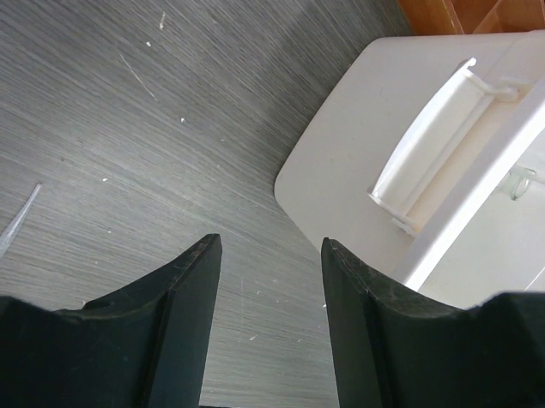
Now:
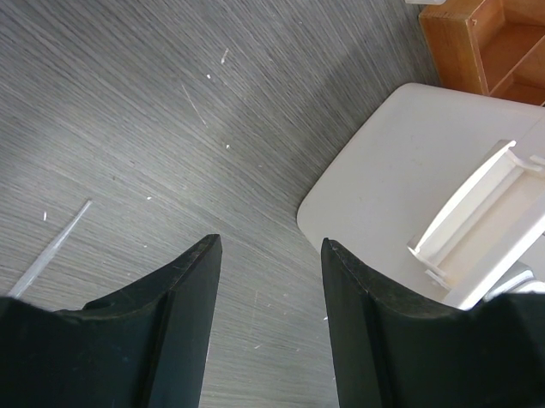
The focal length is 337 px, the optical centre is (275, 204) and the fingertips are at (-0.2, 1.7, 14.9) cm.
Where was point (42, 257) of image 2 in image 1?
out of view
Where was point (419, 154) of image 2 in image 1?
[386, 106]
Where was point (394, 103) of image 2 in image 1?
[362, 61]
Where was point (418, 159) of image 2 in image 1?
[386, 111]
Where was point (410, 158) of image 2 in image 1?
[378, 112]
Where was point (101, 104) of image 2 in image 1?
[34, 79]
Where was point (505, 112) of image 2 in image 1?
[476, 47]
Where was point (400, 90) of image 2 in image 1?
[368, 48]
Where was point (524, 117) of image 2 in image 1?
[496, 46]
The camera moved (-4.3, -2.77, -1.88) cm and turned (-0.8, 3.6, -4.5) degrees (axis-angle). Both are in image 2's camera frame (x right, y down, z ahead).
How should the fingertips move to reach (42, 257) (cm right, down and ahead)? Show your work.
Same point in image 1: out of view, so can't triangulate
Depth ≈ 24.2 cm
Right of the camera ≈ -16.9 cm
Down from the camera ≈ 3.9 cm
From the fingertips = (right, down, depth) − fingertips = (-16.9, 3.9, 24.2) − (-0.2, 1.7, 14.9) = (-16.7, 2.2, 9.3) cm
If I closed now, would that point be between the fingertips? no
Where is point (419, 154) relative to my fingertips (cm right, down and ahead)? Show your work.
Same point in image 1: (386, 106)
Lens distortion: small
Corrected for the turn = (386, 106) rotated by (0.8, -3.6, 4.5) degrees = (371, 111)
Disparity in x = 371 − 419 = -48 px
Pixels from centre = 371 − 275 = 96 px
Depth = (focal length × move right − pixels from centre × move ahead) / disparity = (337 × (-4.3) − 96 × (-1.88)) / (-48) = (-1449.1 − (-180.48)) / (-48) = -1268.62 / (-48) = 26.4 cm
Right of the camera = (x − centre x) × depth / focal length = (419 − 275) × 26.4 / 337 = 11.3 cm
Down from the camera = (y − centre y) × depth / focal length = (154 − 204) × 26.4 / 337 = -3.9 cm
From the fingertips = (right, down, depth) − fingertips = (11.3, -3.9, 26.4) − (-0.2, 1.7, 14.9) = (11.5, -5.6, 11.5) cm
If I closed now, would that point be between the fingertips? no
